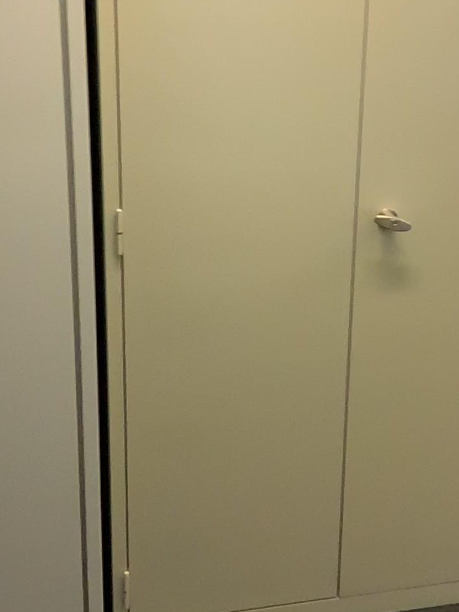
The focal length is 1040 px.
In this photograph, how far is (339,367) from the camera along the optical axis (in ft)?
7.11

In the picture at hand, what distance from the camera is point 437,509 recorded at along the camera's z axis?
7.72 feet

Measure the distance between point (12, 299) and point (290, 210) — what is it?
55 cm

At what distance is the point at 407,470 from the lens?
2.30 metres

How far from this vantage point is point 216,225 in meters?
2.00

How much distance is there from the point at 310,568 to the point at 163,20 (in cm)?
124

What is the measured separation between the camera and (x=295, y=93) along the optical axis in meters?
1.93

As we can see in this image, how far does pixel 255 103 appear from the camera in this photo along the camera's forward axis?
1919mm

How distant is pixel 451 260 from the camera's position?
2121 millimetres

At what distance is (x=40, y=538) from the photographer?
2159mm

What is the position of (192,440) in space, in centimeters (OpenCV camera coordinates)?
(-7, 27, 217)

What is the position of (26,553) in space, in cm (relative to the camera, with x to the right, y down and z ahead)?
(-41, 49, 217)

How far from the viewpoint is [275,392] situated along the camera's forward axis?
7.09 feet

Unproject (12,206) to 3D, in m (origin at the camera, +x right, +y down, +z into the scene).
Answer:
(-0.39, -0.18, 1.88)
